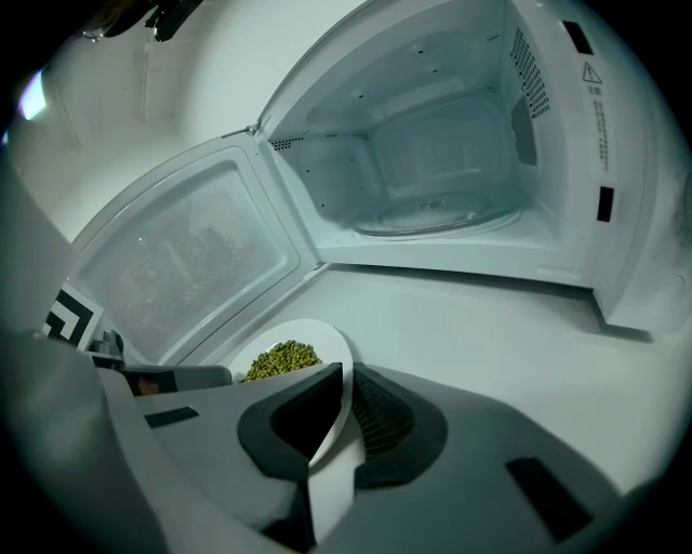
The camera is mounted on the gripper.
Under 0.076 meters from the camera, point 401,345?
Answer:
No
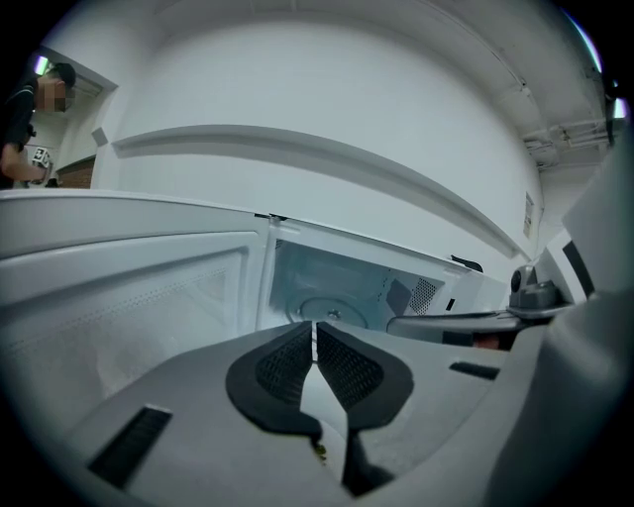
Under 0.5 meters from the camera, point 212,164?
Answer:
No
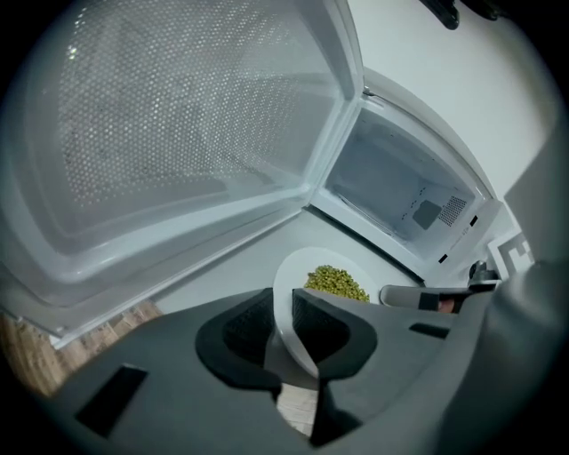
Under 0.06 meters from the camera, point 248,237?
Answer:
No
